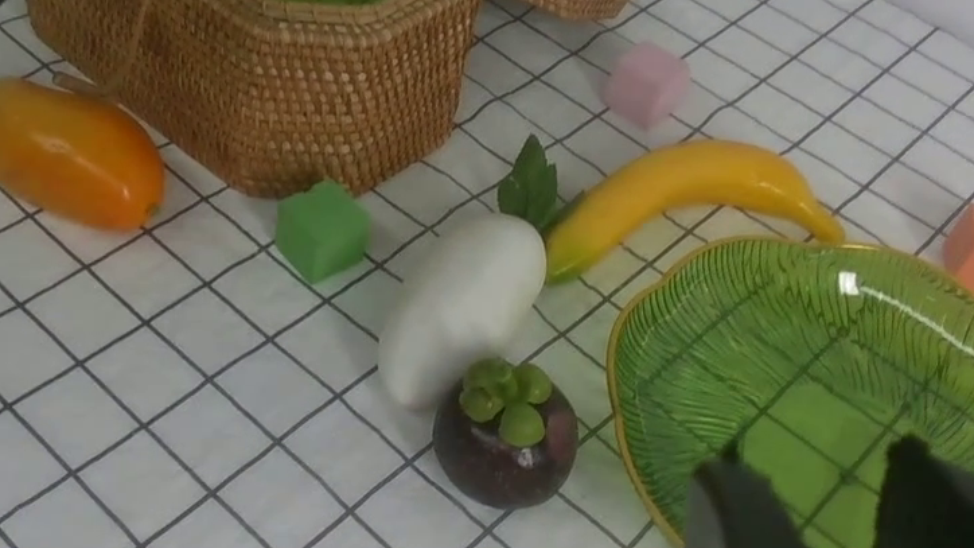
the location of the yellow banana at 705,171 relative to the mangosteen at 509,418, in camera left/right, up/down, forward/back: 13 cm right, 12 cm up and 17 cm forward
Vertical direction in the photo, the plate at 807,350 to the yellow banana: up.
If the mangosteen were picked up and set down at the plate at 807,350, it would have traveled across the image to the right.
